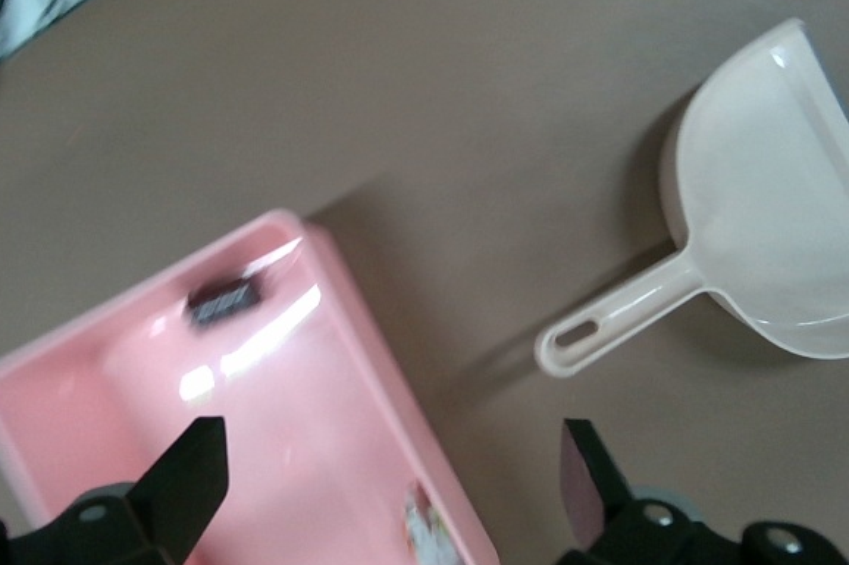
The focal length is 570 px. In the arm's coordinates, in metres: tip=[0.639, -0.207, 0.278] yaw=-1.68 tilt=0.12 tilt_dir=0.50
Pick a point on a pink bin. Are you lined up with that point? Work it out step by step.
Pink bin: pixel (78, 410)
Where the gripper would land: (443, 320)
Gap right in the image ~ -0.276 m
Gap up in the image ~ -0.061 m
Image right, in the arm's axes = (cos(yaw), sin(yaw)) = (cos(-1.68), sin(-1.68)) = (-0.109, -0.994)
Image up, in the arm's axes = (-sin(yaw), cos(yaw)) = (0.994, -0.109)
Move = gap right * image right + gap up * image up = -0.276 * (-0.109, -0.994) + (-0.061) * (0.994, -0.109) = (-0.031, 0.281) m
Goal = tip + move = (0.639, -0.207) + (-0.031, 0.281) = (0.608, 0.074) m
Distance to move = sqrt((-0.031)**2 + 0.281**2) = 0.283 m
Lined up (within 0.02 m)? 0.283 >= 0.02, so no
